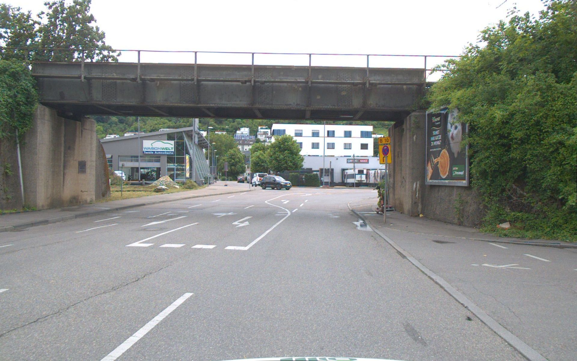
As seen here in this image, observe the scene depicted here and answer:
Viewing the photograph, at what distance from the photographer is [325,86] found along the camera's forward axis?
21.3 m

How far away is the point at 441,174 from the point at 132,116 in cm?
1588

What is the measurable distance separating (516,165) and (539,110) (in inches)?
68.3

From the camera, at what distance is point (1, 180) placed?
19.3m

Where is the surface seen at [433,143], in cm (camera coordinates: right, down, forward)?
(550, -127, 1908)

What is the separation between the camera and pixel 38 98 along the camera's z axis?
21.1m

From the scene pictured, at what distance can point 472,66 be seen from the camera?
16.1 meters

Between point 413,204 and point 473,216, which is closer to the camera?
point 473,216

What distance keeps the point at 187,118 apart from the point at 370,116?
9618 millimetres

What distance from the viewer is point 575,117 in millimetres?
13453

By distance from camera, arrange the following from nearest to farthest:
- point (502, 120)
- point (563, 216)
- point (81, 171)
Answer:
1. point (563, 216)
2. point (502, 120)
3. point (81, 171)

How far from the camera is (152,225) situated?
16.5m

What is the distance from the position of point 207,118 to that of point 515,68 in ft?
49.9

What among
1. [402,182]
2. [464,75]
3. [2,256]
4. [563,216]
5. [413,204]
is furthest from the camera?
[402,182]

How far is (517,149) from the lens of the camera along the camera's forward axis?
46.8 feet

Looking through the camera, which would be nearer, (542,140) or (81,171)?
(542,140)

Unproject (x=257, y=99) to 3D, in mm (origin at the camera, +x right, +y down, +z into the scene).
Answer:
(-1584, -3298, 21409)

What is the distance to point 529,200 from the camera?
45.9 ft

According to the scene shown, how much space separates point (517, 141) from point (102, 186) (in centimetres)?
2330

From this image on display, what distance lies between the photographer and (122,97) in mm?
21592

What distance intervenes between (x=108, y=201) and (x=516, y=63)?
2270 centimetres

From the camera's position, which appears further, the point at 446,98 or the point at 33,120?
the point at 33,120

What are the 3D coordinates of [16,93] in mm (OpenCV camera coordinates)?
(-11497, -3332, 20136)
